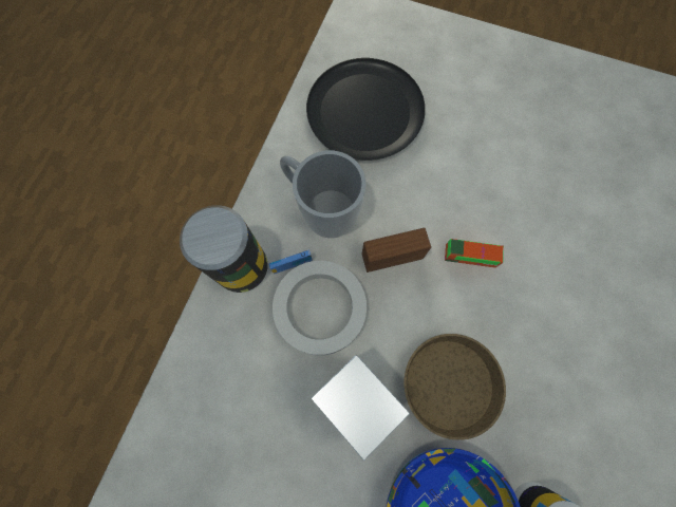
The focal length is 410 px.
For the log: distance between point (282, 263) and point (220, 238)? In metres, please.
0.104
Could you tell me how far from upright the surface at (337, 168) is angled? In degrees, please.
3
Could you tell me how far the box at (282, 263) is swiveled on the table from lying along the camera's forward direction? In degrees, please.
72
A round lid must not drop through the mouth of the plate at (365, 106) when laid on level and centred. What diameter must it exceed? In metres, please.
0.159
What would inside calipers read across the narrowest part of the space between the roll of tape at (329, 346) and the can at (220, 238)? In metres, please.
0.024
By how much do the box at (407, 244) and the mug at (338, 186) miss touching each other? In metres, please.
0.028
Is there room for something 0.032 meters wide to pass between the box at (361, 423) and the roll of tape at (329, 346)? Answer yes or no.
No.
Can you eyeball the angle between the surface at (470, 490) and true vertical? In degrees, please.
90
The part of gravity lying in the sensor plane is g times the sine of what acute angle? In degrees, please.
16
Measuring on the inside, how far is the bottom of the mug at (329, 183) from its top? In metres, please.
0.082
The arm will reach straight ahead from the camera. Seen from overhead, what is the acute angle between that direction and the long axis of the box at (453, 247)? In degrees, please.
80
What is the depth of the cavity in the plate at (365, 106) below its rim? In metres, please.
0.010
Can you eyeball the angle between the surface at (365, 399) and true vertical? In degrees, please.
90
